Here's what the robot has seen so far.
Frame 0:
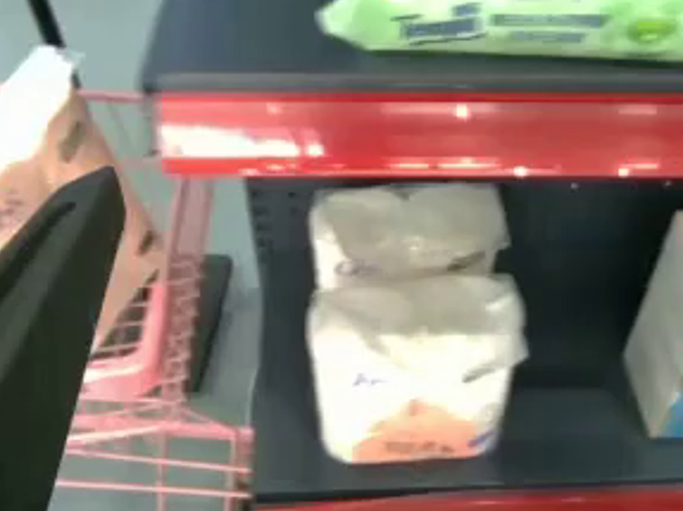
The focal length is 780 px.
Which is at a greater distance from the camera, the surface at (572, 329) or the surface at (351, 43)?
The surface at (572, 329).
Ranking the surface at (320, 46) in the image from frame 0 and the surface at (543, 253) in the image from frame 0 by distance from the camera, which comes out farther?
The surface at (543, 253) in the image from frame 0.
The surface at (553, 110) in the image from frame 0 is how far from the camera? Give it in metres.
0.368 metres.
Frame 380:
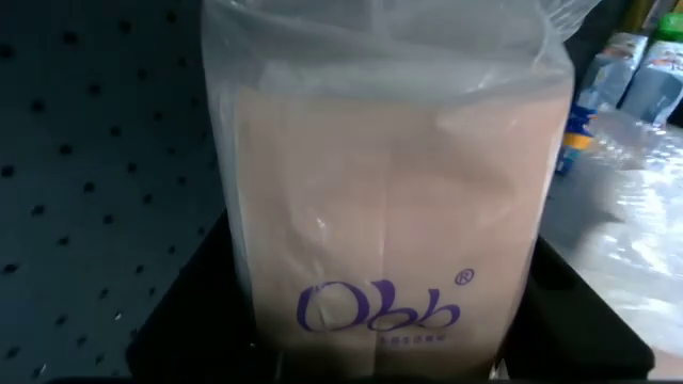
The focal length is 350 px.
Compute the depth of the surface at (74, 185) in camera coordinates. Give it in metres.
0.204 metres.
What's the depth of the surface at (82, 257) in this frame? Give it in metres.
0.223 metres.
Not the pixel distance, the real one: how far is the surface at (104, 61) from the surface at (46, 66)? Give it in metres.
0.026 metres.
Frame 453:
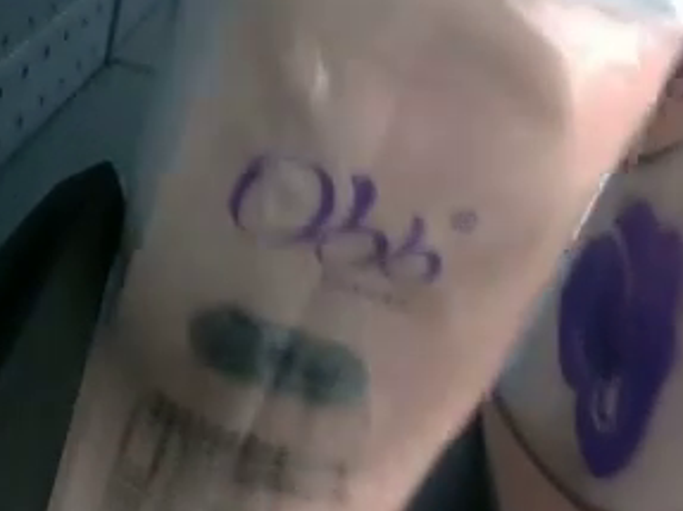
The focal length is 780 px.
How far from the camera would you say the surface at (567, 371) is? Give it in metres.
0.231 metres.
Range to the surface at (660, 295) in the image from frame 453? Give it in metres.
0.197 metres.
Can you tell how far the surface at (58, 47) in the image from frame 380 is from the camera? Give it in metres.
0.175 metres.
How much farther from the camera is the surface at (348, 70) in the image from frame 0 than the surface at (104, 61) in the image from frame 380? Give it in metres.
0.186 metres.
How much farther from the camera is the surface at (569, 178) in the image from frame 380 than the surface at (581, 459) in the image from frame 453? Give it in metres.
0.334 metres.
